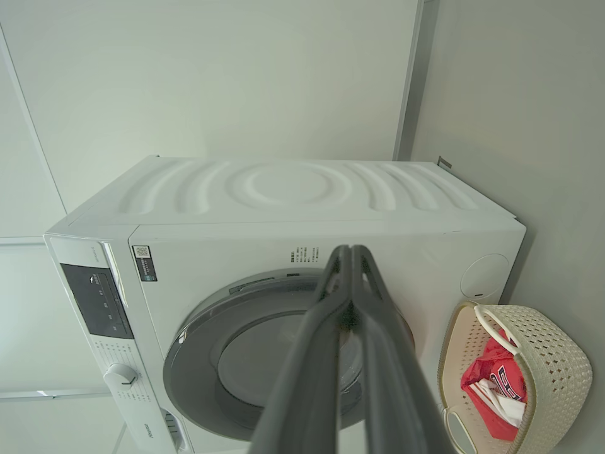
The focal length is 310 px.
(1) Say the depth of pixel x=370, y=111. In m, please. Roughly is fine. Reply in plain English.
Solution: The estimated depth of pixel x=370, y=111 from the camera is 1.06m.
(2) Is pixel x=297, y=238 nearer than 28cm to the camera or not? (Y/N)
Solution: N
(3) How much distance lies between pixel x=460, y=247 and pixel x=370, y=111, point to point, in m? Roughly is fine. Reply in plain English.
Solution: The actual distance between pixel x=460, y=247 and pixel x=370, y=111 is close to 0.68m.
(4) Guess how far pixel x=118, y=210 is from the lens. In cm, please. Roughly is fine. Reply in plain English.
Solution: Along the camera's viewing axis, pixel x=118, y=210 is 55cm out.
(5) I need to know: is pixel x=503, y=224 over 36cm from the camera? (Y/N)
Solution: Y
